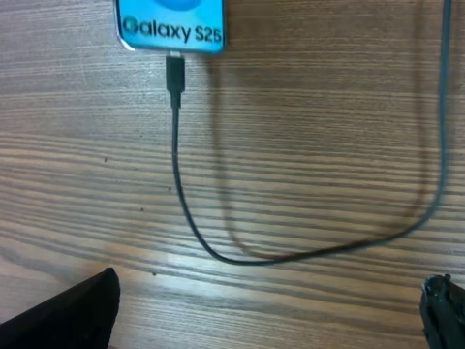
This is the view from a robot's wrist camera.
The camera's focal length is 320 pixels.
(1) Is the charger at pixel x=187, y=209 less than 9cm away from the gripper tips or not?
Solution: Nope
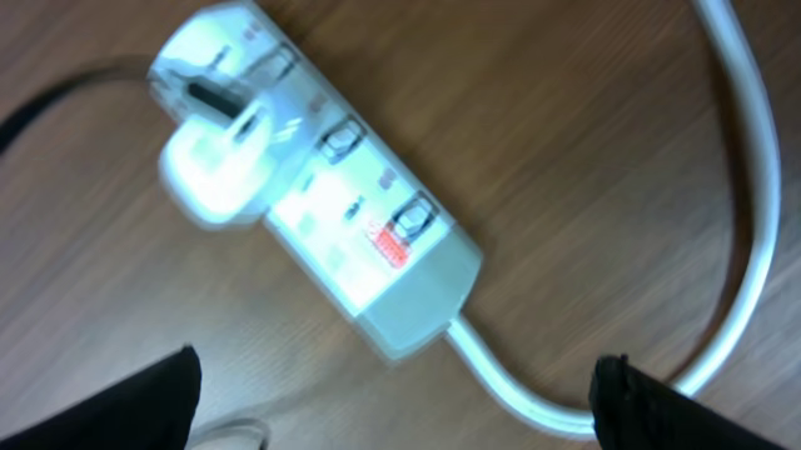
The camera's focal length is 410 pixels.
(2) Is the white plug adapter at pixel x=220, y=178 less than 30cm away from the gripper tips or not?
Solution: Yep
